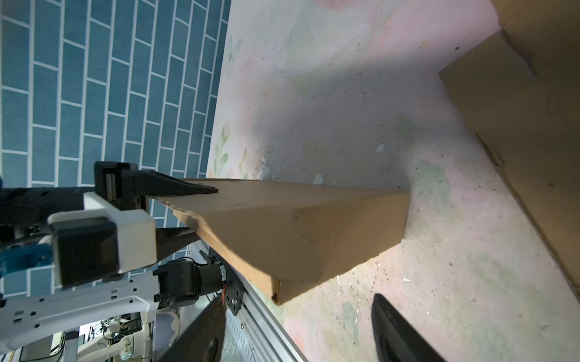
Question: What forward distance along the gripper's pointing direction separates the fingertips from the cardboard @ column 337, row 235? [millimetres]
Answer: 50mm

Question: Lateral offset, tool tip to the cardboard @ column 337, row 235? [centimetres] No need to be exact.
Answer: Right by 3cm

